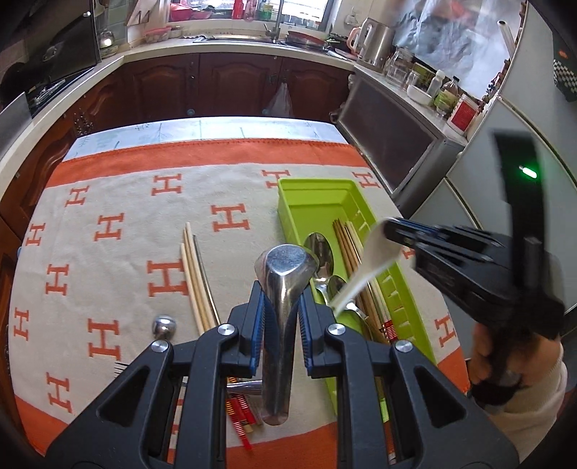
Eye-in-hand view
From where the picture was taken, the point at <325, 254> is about 9.8 inches away.
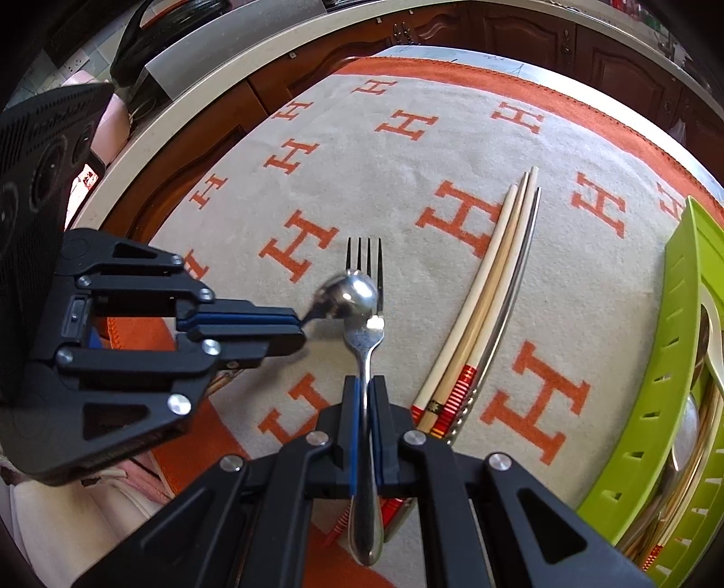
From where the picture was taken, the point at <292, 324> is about 5.1 inches away.
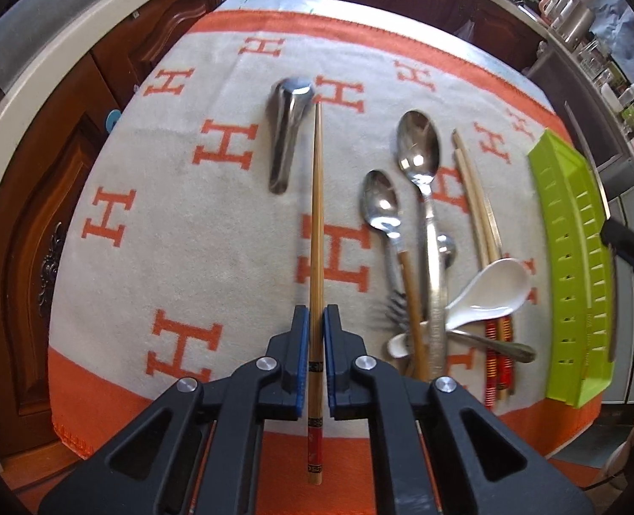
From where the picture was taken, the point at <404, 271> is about 6.0 inches away.
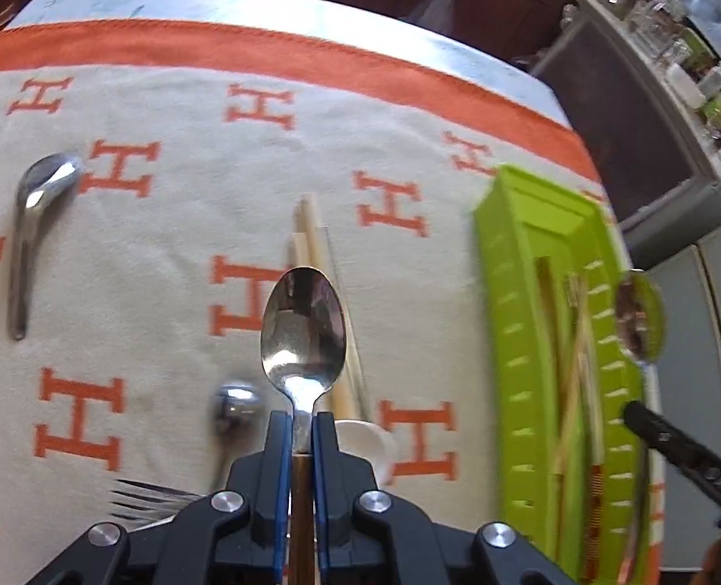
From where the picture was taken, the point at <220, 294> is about 7.8 inches away.
